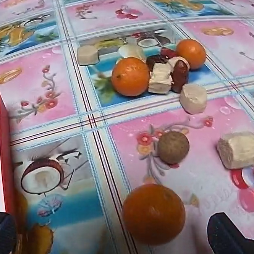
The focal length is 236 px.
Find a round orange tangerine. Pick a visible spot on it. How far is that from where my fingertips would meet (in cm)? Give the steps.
Where the fingertips would meet: at (111, 208), depth ≈ 13.1 cm
Round orange tangerine: at (154, 213), depth ≈ 11.3 cm
Forward = object depth − fingertip depth = 11.3 − 13.1 = -1.8 cm
Right of the fingertips ≈ 2.1 cm
Down from the fingertips ≈ -0.1 cm
Total distance = √(forward² + right² + down²) = √((-1.8)² + 2.1² + (-0.1)²) = 2.8 cm
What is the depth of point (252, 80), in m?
0.212
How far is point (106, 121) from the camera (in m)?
0.192
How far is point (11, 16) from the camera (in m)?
0.375
